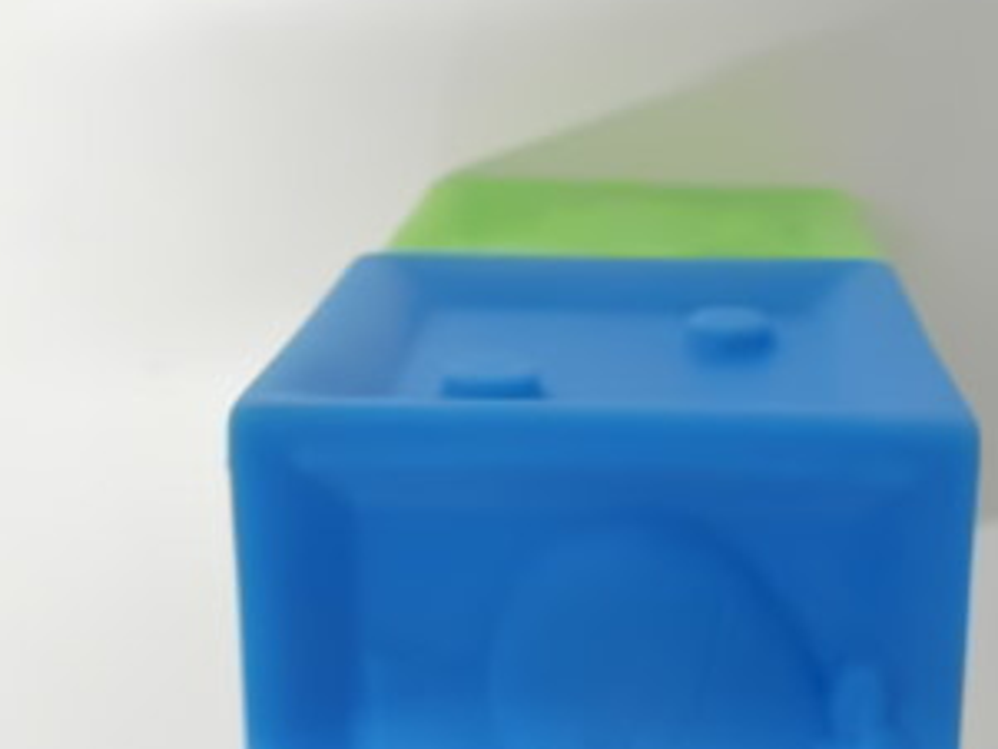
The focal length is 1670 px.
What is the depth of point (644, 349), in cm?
14.1
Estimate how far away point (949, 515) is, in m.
0.12
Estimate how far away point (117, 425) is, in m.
0.23
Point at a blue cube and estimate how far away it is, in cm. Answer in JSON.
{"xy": [605, 535], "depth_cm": 12.2}
